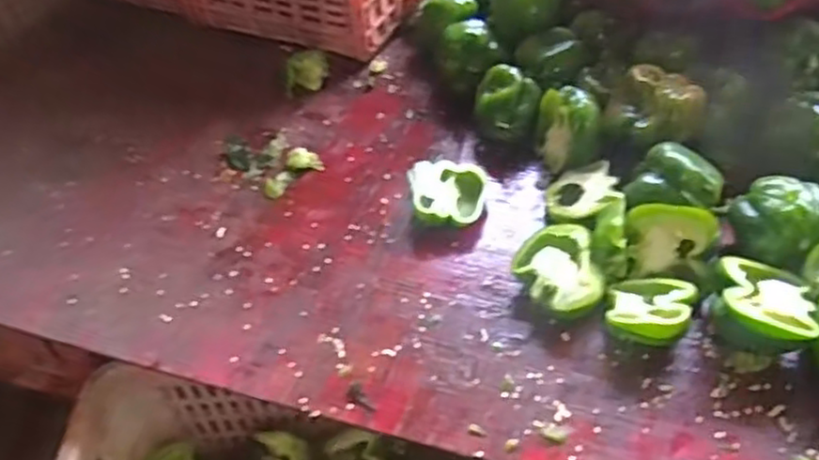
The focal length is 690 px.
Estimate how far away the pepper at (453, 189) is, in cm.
71.0
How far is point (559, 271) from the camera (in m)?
0.599
